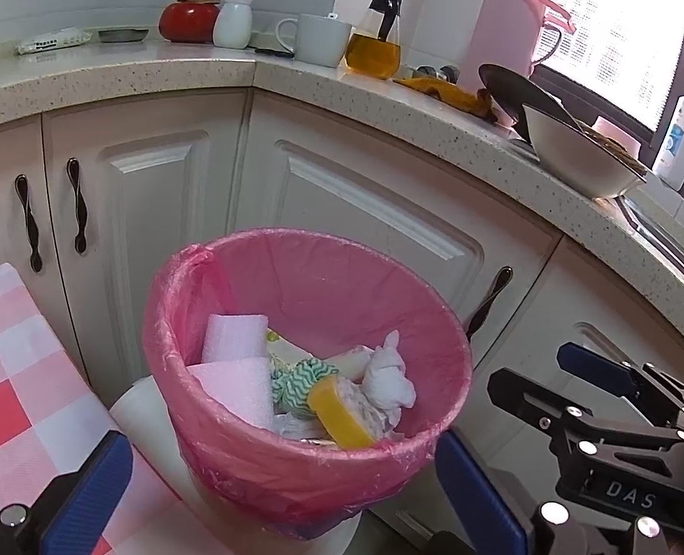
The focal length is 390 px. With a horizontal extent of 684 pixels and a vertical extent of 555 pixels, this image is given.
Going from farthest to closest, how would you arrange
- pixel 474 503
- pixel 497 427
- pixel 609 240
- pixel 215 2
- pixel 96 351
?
pixel 215 2
pixel 96 351
pixel 497 427
pixel 609 240
pixel 474 503

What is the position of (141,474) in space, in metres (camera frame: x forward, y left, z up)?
(0.203, 0.129, -0.128)

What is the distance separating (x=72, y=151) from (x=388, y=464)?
0.432m

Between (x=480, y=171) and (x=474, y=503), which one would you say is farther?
(x=480, y=171)

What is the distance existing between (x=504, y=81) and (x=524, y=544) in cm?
58.5

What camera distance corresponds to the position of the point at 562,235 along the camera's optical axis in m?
0.351

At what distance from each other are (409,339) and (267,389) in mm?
142

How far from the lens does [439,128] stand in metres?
0.360

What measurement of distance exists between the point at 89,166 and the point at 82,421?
0.302 m

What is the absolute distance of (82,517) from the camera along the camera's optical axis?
0.061 metres

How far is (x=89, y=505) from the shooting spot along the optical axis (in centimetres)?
6.6

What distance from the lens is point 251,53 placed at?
560 mm

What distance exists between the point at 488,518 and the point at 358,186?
441 millimetres

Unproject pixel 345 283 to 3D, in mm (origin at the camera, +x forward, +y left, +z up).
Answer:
(389, -4, -6)

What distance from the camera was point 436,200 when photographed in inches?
16.54

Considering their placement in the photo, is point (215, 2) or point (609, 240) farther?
point (215, 2)

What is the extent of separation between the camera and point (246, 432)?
0.596ft

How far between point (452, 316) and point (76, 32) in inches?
34.68

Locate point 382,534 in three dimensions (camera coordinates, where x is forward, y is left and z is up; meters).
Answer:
(0.748, -0.117, -0.588)

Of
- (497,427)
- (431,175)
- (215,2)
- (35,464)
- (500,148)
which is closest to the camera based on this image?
(35,464)

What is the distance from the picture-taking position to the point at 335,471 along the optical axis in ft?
0.606

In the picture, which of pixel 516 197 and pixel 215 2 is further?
pixel 215 2

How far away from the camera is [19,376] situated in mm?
218
